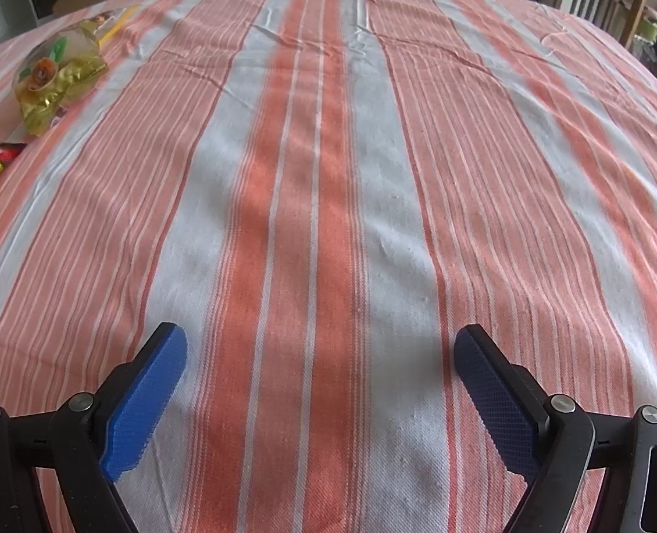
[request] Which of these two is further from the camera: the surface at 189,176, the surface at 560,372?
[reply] The surface at 189,176 is the more distant one.
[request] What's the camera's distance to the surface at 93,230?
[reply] Somewhere near 139 mm.
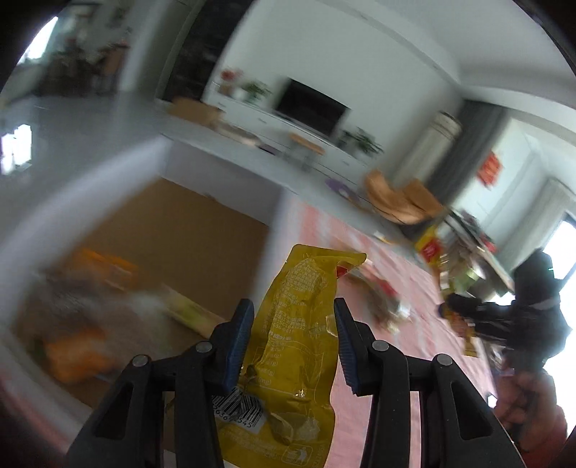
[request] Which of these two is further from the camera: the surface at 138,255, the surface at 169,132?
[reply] The surface at 169,132 is the more distant one.
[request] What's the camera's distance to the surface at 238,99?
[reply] Somewhere near 2325 mm.
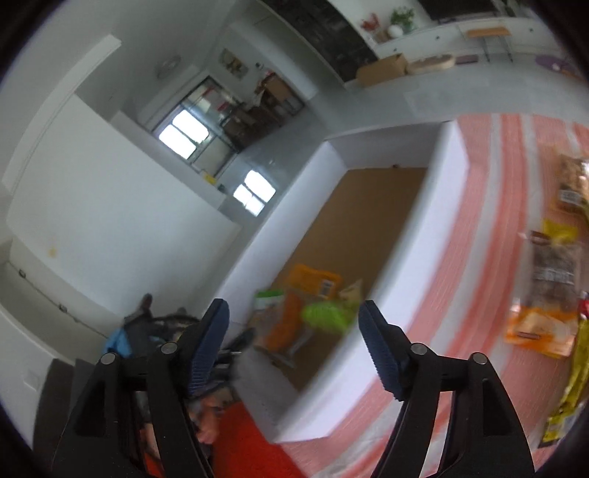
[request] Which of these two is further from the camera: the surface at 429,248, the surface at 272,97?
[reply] The surface at 272,97 is the more distant one.
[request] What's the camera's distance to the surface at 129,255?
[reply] Somewhere near 1614 mm.
